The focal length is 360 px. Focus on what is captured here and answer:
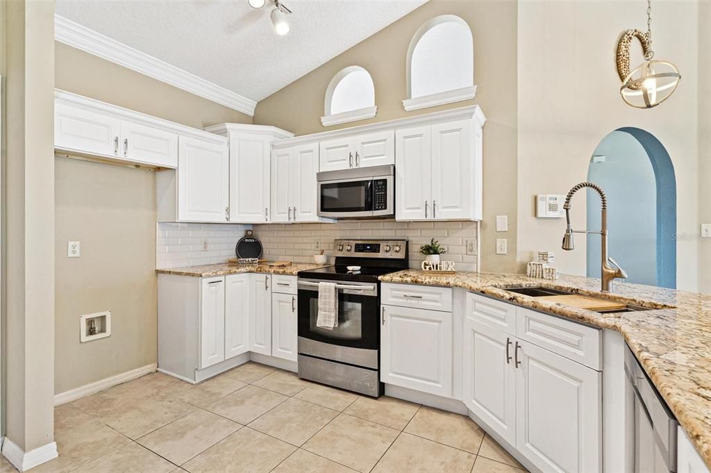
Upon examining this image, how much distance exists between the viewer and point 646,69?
202cm

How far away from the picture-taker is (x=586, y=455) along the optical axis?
1.53 metres

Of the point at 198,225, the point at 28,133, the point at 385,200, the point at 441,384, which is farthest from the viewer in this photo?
the point at 198,225

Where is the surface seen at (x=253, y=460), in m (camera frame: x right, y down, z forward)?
(-0.58, 1.27, 2.03)

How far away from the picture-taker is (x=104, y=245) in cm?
296

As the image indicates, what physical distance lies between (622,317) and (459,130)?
5.95 feet

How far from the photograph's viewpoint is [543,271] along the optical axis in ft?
8.78

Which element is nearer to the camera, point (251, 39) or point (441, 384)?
point (441, 384)

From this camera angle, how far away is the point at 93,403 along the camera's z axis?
8.85 ft

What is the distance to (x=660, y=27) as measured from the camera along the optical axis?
8.99ft

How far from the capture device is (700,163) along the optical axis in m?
2.75

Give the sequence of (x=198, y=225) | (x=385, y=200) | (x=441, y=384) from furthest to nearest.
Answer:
(x=198, y=225), (x=385, y=200), (x=441, y=384)

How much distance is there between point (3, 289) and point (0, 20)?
1.58 metres

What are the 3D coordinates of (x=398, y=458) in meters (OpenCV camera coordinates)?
(0.24, 1.27, 2.05)

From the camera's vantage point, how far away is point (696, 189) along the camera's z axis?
277cm

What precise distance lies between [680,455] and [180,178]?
11.4 ft

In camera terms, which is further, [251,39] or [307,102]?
[307,102]

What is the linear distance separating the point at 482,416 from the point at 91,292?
3.08 m

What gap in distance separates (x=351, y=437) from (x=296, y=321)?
1.16m

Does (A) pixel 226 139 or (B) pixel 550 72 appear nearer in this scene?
(B) pixel 550 72

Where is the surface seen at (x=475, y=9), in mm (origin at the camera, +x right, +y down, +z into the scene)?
(1037, -1954, 3080)

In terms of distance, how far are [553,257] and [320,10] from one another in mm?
2814

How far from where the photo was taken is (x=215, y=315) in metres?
3.15
